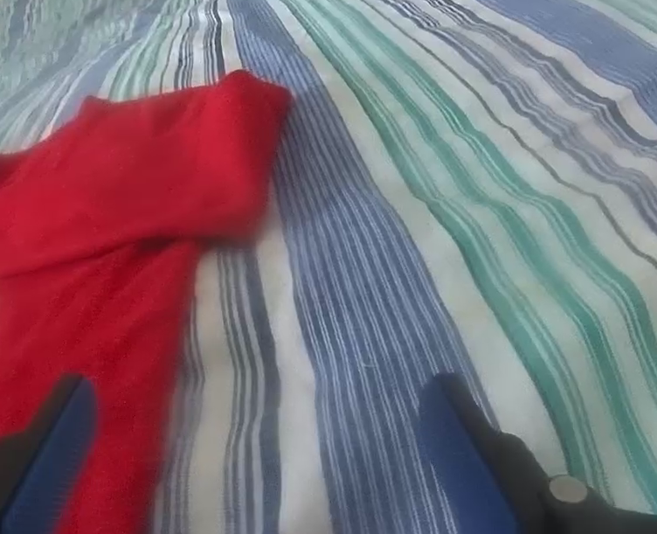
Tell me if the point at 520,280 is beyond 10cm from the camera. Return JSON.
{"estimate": true}
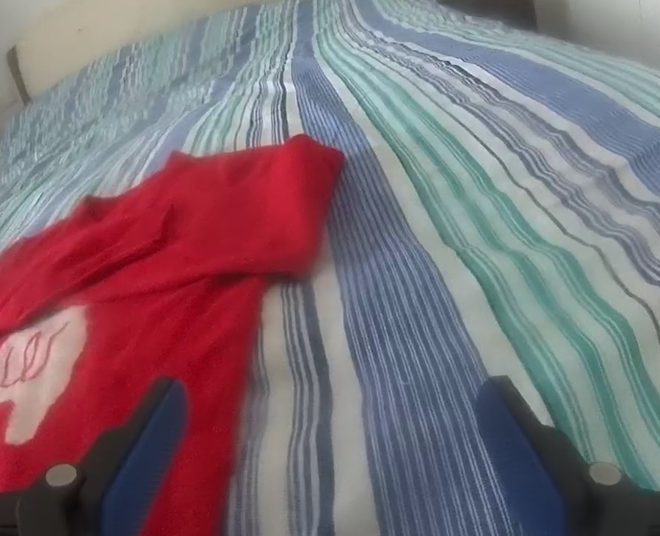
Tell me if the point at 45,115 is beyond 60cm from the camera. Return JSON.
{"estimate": true}
